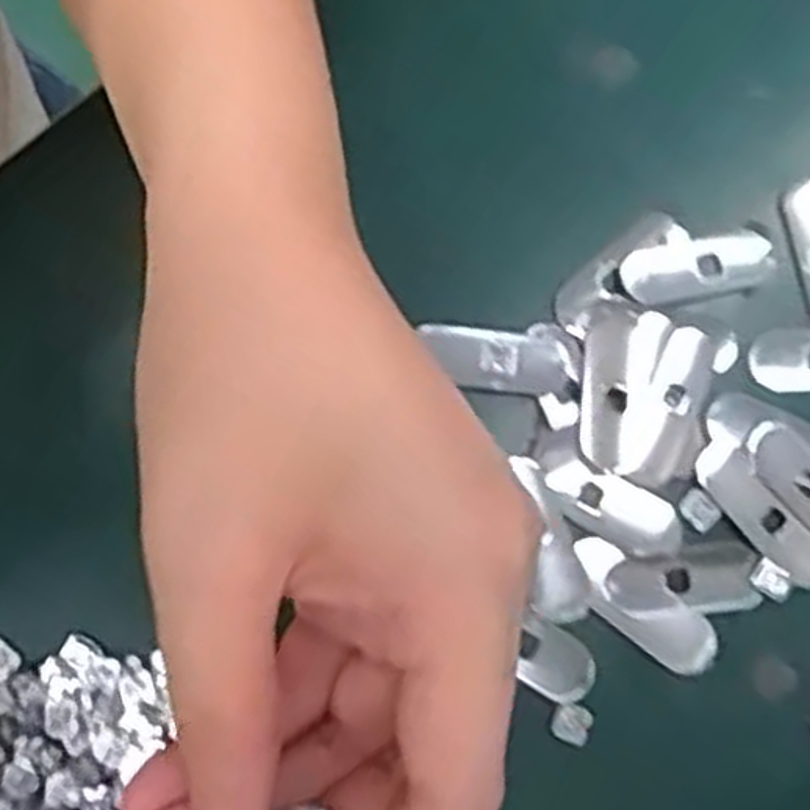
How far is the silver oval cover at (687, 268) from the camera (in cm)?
35.7
